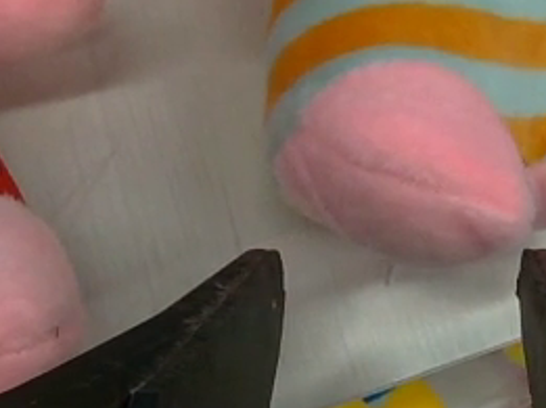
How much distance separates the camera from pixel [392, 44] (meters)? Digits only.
0.145
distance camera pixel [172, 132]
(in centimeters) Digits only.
20.3
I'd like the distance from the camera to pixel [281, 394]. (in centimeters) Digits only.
18.7
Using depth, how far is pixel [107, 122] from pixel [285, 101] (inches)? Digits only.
2.5
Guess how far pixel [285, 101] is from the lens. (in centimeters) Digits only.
15.4
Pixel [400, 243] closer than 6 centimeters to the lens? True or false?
false
